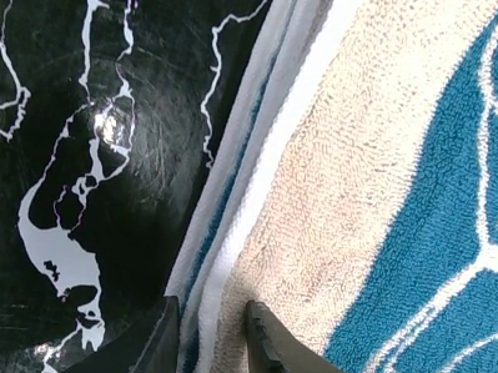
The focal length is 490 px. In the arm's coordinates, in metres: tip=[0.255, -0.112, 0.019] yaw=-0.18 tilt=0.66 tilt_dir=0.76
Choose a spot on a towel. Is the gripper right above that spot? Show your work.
Towel: at (408, 193)
Where the gripper would land: (211, 314)
Error right in the picture ≈ 0.066 m
Error up in the picture ≈ 0.033 m
Picture right, in the arm's axes = (cos(yaw), sin(yaw)) = (cos(-0.18), sin(-0.18)) = (0.984, -0.179)
Picture up, in the arm's axes = (-sin(yaw), cos(yaw)) = (0.179, 0.984)
Move = error right · picture right + error up · picture up = 0.066 · (0.984, -0.179) + 0.033 · (0.179, 0.984) = (0.071, 0.021) m
Goal = tip + move = (0.255, -0.112) + (0.071, 0.021) = (0.326, -0.091) m
Length of the move = √(0.071² + 0.021²) = 0.074 m
Lined up (within 0.02 m)? 0.074 ≥ 0.02, so no
